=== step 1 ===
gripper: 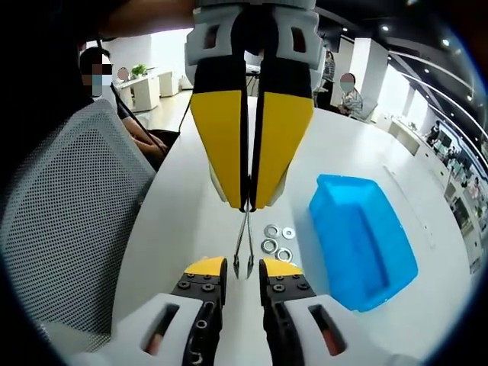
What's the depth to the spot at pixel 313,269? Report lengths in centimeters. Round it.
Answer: 15
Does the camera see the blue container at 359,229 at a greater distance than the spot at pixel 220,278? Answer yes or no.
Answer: Yes.
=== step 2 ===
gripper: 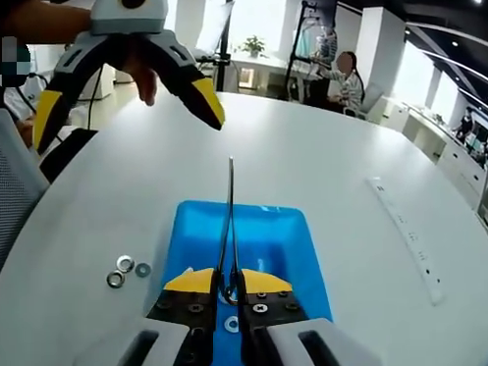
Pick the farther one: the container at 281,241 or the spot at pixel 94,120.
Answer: spot at pixel 94,120
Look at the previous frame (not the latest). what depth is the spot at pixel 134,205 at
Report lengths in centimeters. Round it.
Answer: 20
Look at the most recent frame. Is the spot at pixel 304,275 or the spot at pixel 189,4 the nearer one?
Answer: spot at pixel 304,275
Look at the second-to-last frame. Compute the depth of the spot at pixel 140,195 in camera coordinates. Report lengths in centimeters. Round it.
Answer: 21
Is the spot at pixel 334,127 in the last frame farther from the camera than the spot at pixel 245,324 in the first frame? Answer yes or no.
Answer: Yes.
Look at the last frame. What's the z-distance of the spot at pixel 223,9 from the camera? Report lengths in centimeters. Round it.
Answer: 61
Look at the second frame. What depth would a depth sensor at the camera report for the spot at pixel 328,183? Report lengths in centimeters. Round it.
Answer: 35
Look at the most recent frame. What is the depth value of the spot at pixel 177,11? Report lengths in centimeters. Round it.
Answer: 278
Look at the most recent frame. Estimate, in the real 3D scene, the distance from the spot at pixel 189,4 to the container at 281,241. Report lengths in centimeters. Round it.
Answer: 433
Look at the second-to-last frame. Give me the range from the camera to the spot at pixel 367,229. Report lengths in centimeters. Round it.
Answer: 19
